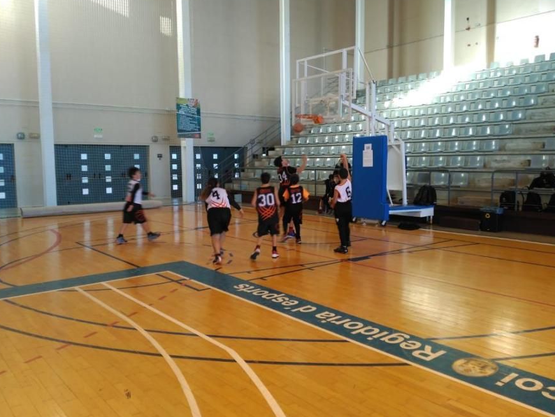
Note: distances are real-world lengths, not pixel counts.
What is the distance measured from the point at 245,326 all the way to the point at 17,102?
14231 millimetres

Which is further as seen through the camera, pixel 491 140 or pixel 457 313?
pixel 491 140

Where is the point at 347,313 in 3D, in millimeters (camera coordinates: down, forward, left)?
(1144, 5322, -765)

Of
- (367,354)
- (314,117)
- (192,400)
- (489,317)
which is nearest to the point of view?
(192,400)

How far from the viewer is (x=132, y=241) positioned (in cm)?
1005

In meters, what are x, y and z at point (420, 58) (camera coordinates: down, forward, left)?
(-6.39, 20.65, -6.10)

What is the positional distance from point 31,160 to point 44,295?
11534mm

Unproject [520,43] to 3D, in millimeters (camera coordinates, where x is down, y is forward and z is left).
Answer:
(-5874, 17217, -8623)

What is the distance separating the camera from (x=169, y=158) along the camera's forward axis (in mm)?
19316

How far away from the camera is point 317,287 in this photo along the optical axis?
638 centimetres

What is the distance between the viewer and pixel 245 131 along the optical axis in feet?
70.3

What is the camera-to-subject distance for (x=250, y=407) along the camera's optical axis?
3.33 m

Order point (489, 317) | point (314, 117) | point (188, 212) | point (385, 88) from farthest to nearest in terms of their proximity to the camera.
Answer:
1. point (385, 88)
2. point (188, 212)
3. point (314, 117)
4. point (489, 317)

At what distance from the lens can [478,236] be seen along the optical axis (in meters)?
10.3

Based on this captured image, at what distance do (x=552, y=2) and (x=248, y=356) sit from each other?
1754 centimetres

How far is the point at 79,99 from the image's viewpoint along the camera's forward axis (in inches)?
666

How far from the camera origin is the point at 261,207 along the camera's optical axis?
26.1 feet

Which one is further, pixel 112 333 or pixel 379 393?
pixel 112 333

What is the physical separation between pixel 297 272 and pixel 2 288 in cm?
403

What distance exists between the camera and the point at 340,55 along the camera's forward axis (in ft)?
77.4

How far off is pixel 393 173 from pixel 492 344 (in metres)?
8.21

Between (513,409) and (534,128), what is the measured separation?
11786 mm

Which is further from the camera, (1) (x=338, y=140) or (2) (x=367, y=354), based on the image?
(1) (x=338, y=140)
